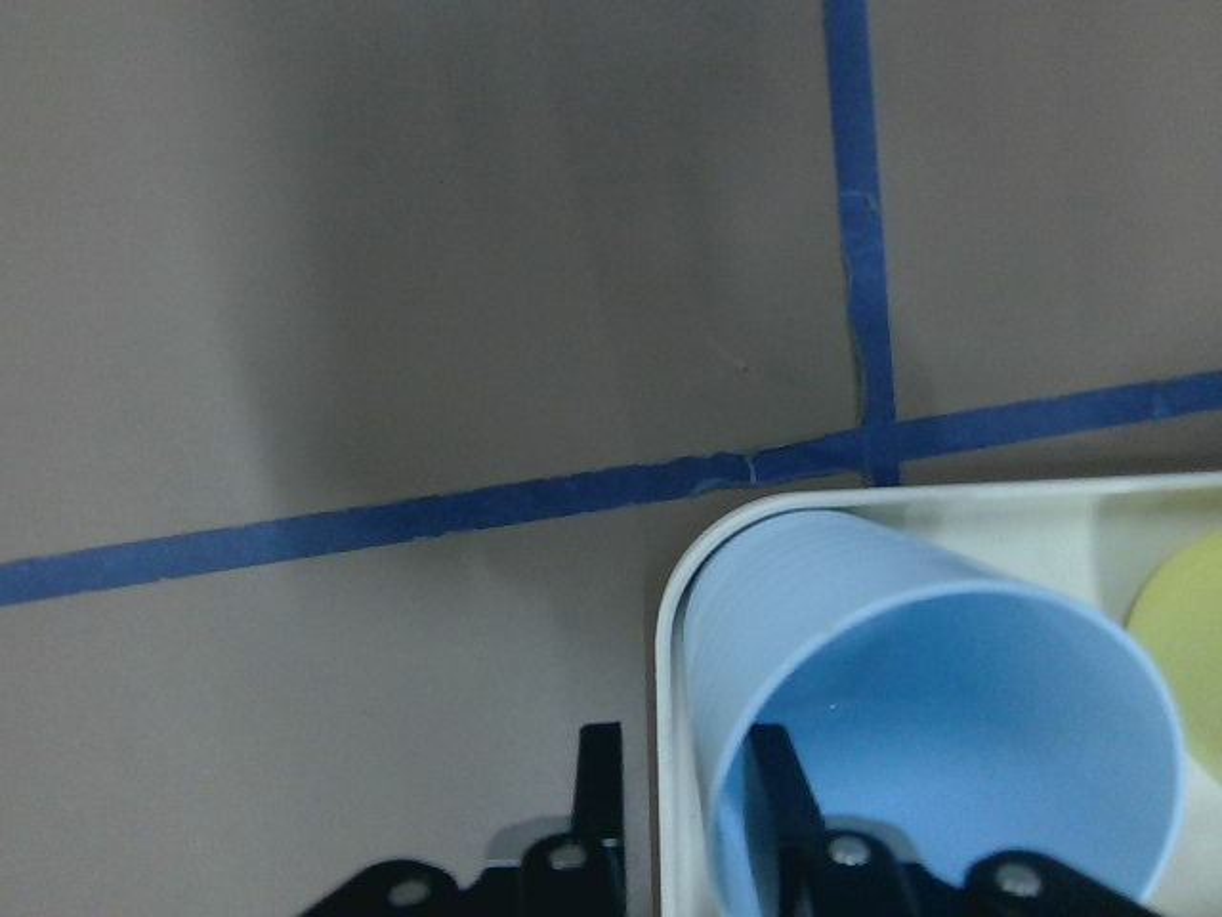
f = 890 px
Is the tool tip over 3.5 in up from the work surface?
No.
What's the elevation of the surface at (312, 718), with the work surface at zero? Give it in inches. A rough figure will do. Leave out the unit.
0
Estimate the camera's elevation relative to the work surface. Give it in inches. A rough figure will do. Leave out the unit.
8
